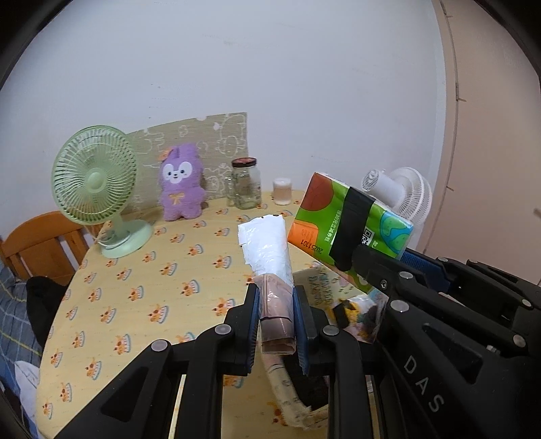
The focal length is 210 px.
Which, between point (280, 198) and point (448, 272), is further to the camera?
point (280, 198)

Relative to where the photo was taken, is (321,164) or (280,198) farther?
(321,164)

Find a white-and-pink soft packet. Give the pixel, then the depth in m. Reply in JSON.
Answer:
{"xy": [271, 270], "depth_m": 0.119}

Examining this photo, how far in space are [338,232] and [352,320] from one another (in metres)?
0.145

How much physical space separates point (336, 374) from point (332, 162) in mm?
772

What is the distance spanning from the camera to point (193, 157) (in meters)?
0.534

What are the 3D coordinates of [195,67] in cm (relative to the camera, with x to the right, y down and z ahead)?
(-22.8, -49.6, 42.8)

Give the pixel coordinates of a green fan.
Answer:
(95, 178)

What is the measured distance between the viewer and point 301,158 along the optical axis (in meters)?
0.688

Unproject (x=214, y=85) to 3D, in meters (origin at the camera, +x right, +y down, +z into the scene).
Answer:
(-0.172, -0.446, 0.482)

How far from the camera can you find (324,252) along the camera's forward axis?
135mm

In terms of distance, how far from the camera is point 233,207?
2.007ft

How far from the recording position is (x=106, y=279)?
0.351 meters

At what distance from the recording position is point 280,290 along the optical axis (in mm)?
108

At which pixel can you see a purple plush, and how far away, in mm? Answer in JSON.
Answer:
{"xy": [181, 182], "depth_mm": 519}

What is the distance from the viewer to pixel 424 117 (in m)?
0.698

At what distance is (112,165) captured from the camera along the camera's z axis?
1.026 ft

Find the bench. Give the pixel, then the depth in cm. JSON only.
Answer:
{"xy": [135, 287], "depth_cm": 33.9}

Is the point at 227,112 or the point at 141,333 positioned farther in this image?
the point at 227,112

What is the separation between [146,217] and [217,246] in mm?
318
